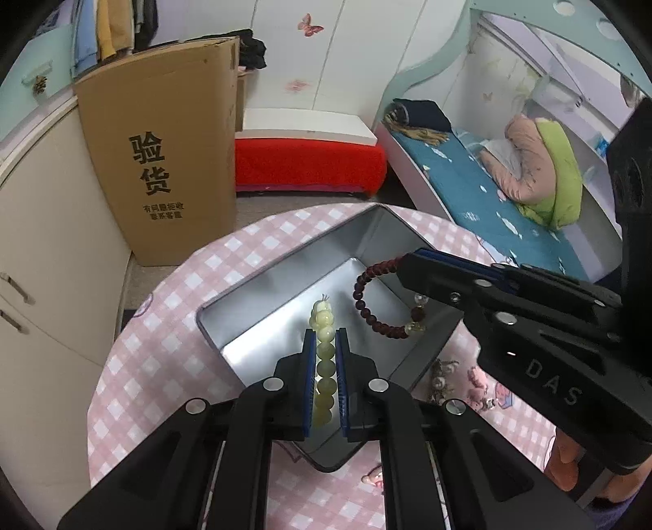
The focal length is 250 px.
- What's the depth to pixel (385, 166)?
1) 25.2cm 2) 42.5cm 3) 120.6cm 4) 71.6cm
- 3)
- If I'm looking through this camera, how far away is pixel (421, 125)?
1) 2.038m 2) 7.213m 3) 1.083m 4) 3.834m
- 3)
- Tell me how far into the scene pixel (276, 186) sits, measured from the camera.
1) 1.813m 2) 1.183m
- 2)
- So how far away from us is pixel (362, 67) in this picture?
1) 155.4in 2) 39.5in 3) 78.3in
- 2)
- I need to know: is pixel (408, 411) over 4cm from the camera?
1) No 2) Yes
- 2)
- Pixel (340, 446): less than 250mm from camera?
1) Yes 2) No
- 1)
